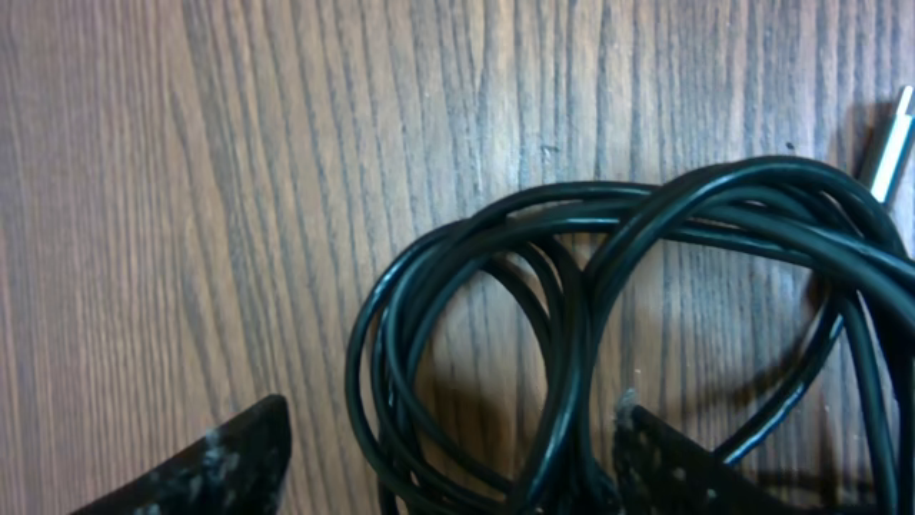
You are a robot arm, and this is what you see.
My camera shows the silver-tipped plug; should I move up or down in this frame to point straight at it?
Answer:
up
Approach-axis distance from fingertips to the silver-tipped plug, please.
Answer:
4.2 centimetres
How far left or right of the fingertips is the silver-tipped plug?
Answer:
right 10.6 centimetres
